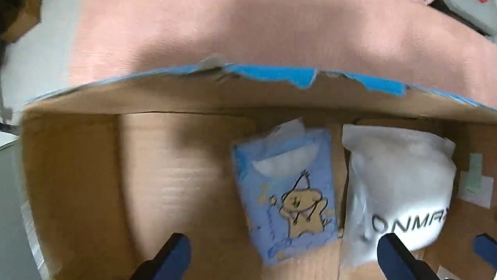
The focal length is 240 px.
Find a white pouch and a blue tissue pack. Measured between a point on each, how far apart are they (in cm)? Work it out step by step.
White pouch: at (401, 172), depth ≈ 16.6 cm
Blue tissue pack: at (284, 174), depth ≈ 18.0 cm
Gap across the image ≈ 8.9 cm
Depth gap = 18.0 - 16.6 = 1.4 cm
Distance = sqrt(gap across the image^2 + depth gap^2) = sqrt(8.9^2 + 1.4^2) = 9.0 cm
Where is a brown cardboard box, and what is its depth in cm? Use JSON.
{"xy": [128, 163], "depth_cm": 17.0}
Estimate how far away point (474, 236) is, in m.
0.16
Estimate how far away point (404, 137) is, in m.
0.18
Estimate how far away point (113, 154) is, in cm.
15.3
